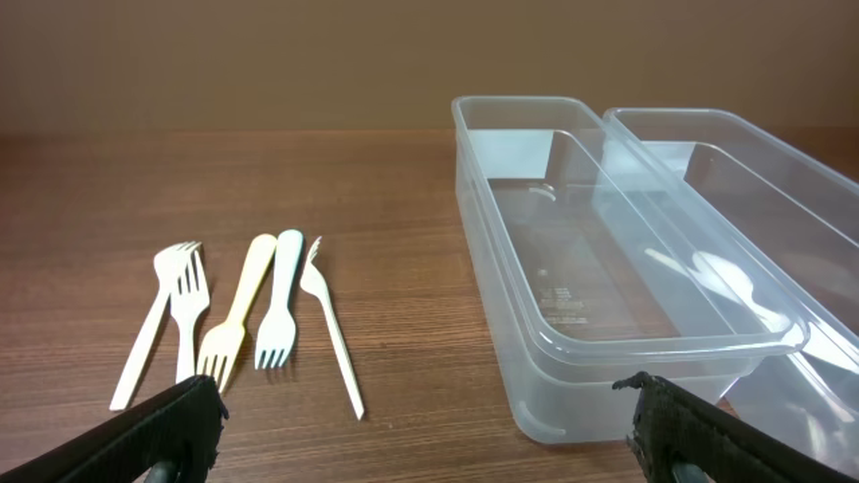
**Question:** Pretend the robot grabs the container at pixel 627,290 and brings it to the white plastic fork at pixel 189,294. Does the gripper carry it left or right in the frame?
A: right
B: left
**Answer:** B

**Question:** Does moving the gripper forward 0.1 m result in the fingertips passing the container at pixel 627,290?
A: No
B: Yes
**Answer:** A

